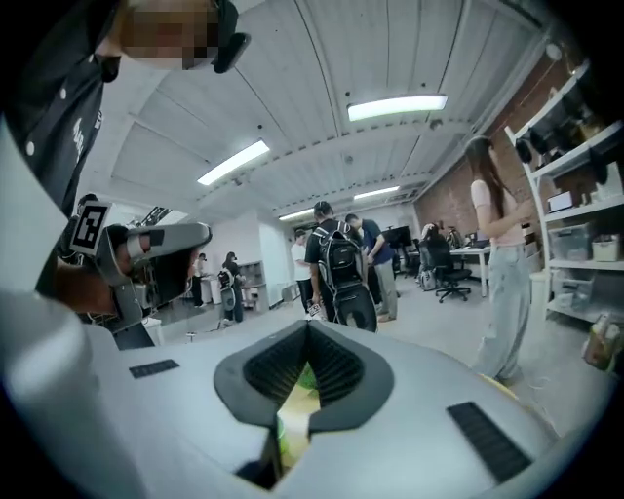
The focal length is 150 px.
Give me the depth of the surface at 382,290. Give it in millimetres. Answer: 2107 millimetres.
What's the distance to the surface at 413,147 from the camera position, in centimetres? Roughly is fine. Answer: 229 centimetres.
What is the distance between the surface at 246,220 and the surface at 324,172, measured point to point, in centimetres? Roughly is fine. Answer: 263 centimetres.
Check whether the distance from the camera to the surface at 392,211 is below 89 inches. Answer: No.
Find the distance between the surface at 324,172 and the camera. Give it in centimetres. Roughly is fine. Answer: 313 centimetres.
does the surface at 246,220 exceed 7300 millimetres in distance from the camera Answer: No.
